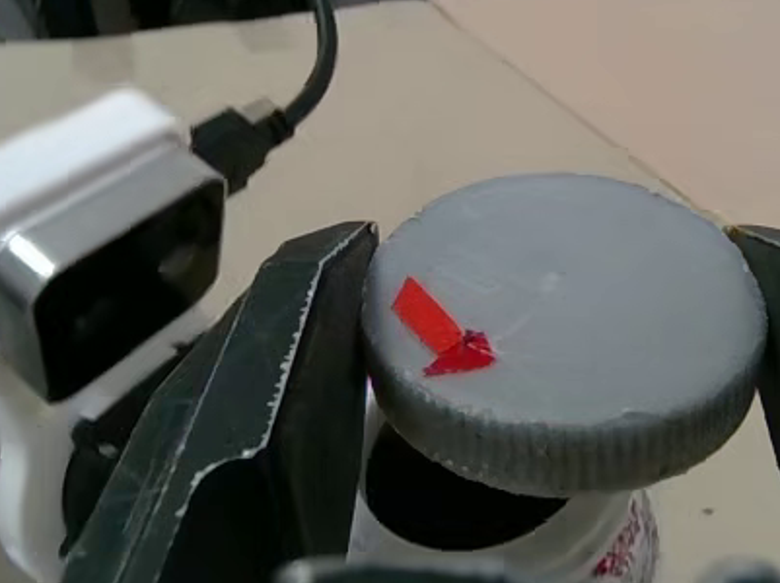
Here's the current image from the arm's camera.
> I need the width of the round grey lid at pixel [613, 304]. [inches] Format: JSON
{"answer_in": 1.7}
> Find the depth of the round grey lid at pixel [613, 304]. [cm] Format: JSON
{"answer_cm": 8.8}
